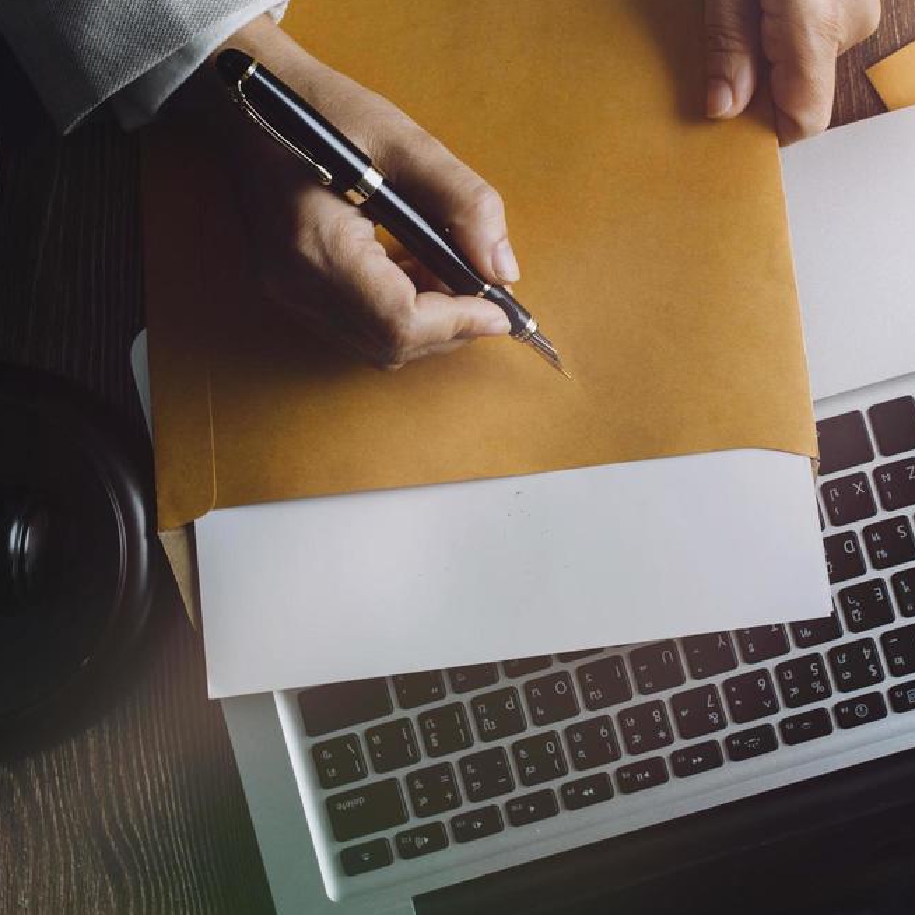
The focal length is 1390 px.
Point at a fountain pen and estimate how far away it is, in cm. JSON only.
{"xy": [365, 189], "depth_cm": 40.7}
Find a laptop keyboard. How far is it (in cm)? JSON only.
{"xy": [745, 693], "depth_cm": 45.2}
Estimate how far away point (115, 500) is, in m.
0.446
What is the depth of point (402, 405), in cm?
43.3
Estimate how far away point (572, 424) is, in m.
0.431
